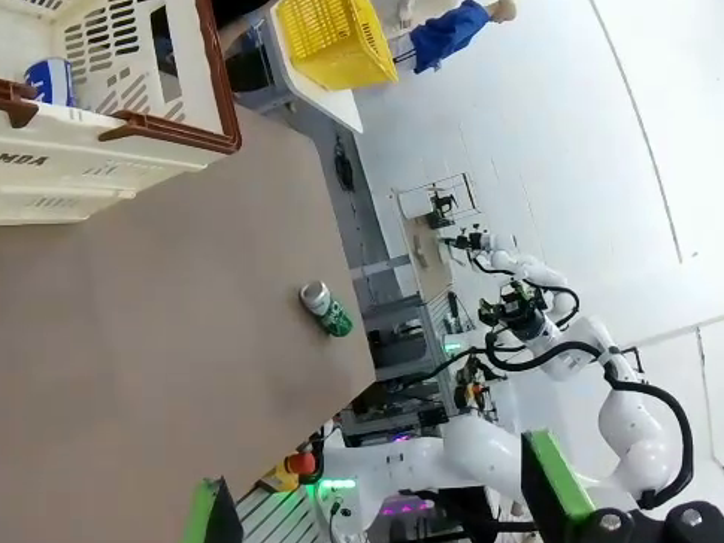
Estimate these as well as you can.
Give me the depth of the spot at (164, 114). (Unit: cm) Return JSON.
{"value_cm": 46.8}

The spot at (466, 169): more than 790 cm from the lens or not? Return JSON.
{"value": false}

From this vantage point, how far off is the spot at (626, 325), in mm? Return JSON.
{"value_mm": 4082}

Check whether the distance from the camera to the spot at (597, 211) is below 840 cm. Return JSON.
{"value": true}

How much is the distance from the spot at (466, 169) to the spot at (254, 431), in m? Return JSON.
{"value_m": 3.858}

